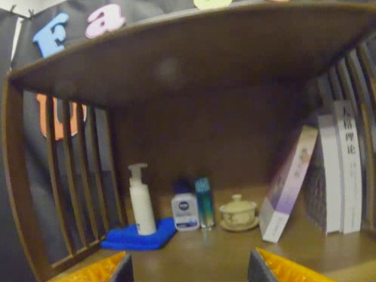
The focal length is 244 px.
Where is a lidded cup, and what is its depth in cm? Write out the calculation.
Position in the image: (238, 212)
Opposite edges: (218, 213), (256, 213)
Span in pixels = 256 - 218 = 38 px
Physical span ≈ 7.9 cm
Depth = focal length · physical span / span in pixels = 244 · 7.9 / 38 = 50.7 cm
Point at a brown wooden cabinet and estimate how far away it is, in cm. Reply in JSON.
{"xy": [23, 183], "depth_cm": 30.6}
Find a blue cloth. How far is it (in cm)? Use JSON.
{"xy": [137, 242], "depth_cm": 45.1}
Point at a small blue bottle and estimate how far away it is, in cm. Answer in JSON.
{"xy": [185, 210], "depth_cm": 53.7}
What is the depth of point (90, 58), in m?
0.30
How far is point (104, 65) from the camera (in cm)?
33.0
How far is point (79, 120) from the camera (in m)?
0.49
